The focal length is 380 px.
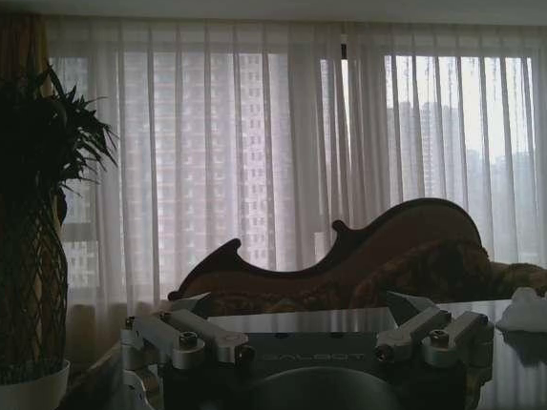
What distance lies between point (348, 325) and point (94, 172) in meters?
2.17

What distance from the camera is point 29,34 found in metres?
2.31

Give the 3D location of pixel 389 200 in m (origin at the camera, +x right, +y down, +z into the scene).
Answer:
(0.818, -0.030, 2.633)

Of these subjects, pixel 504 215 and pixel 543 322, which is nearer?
pixel 543 322

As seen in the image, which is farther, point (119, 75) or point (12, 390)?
point (119, 75)

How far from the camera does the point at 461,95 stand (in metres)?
2.71

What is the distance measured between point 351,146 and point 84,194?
1.81 metres

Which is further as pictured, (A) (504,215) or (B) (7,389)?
(A) (504,215)

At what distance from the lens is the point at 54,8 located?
225.0 centimetres

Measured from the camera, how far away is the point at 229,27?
8.413 feet

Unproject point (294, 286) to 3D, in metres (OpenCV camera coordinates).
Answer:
(0.100, 0.394, 1.807)

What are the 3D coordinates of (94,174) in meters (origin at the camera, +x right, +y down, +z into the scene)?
(-1.164, -0.201, 2.447)

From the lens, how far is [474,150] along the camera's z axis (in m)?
2.69

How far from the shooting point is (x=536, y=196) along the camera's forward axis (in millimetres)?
2717

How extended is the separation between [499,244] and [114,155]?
275.1 cm

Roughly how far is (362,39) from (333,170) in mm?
967

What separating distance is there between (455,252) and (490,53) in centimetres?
183.1

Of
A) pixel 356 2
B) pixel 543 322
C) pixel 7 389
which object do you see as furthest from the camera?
pixel 356 2

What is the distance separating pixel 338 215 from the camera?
2554 millimetres

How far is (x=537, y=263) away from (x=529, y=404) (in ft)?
9.51

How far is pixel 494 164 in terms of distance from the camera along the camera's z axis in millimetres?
2698

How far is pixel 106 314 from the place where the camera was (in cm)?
242.1

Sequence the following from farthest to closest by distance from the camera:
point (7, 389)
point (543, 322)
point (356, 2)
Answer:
point (356, 2) > point (7, 389) > point (543, 322)
